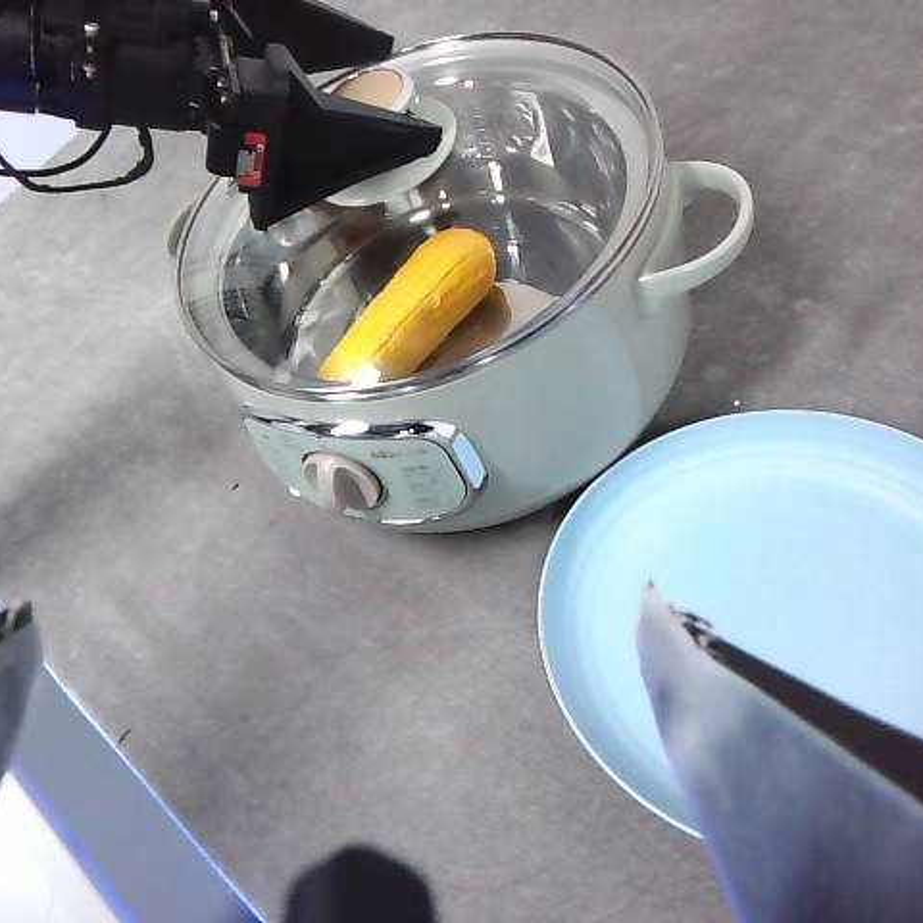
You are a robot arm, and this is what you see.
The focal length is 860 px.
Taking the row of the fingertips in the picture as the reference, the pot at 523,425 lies above it.
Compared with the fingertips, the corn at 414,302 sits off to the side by 1.4 inches right.
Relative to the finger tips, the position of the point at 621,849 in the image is lower.
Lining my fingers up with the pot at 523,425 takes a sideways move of 3.1 inches right.
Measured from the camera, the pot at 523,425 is 15.0 inches away.
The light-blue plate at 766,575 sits 12.6 inches from the gripper's fingertips.
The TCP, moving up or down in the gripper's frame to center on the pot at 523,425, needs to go 2.1 inches down.
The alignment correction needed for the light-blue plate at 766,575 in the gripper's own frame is 7.5 inches right and 4.7 inches down.
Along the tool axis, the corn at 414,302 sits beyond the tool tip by 13.2 inches.
